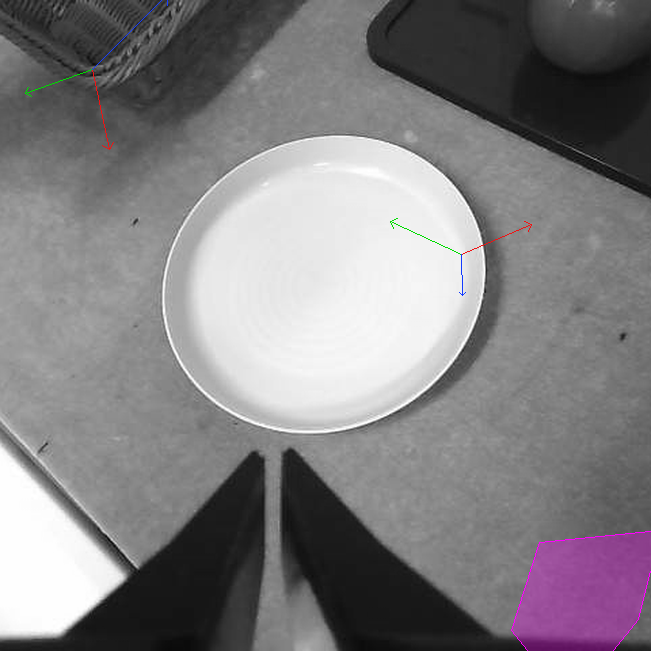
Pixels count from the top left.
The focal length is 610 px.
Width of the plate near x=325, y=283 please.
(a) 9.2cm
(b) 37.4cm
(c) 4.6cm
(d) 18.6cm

d

